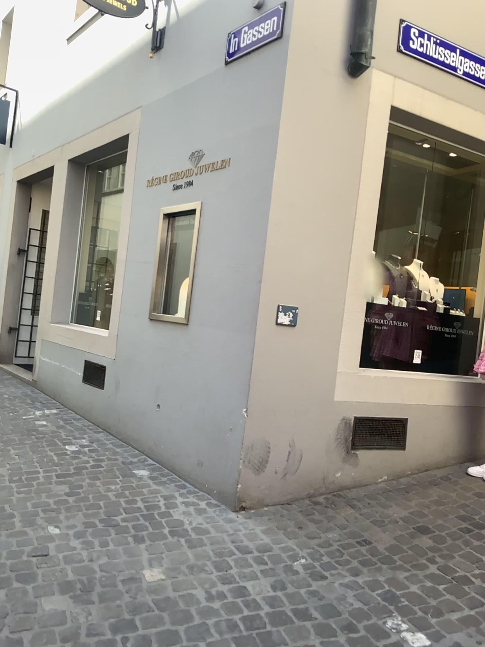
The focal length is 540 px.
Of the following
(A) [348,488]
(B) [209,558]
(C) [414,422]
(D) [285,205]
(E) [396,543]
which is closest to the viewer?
(B) [209,558]

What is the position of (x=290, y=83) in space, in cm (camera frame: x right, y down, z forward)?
(27, -137, 309)

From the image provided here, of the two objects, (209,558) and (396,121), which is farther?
(396,121)

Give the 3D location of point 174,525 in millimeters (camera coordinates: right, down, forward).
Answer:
(-365, 1074, 2826)

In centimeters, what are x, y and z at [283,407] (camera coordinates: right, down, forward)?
(24, 51, 321)

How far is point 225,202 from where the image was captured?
342 centimetres

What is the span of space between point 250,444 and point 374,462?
98 centimetres

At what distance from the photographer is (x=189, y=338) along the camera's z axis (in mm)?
3602

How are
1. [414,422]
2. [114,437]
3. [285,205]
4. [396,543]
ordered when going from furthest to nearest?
[114,437] → [414,422] → [285,205] → [396,543]

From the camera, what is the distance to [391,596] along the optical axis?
235cm

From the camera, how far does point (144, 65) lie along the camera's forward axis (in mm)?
4586

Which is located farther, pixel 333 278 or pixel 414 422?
pixel 414 422

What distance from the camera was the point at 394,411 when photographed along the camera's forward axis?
12.0 ft

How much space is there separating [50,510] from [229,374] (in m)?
1.23

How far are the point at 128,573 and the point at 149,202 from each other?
9.19 feet

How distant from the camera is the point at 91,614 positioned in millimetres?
2051

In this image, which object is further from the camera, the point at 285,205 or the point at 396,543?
the point at 285,205

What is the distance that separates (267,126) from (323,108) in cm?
36

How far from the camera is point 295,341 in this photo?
3219 millimetres

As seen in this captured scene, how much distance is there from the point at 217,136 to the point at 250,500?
91.2 inches

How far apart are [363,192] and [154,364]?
189cm

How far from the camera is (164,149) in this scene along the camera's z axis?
4.13 metres

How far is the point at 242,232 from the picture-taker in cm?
325
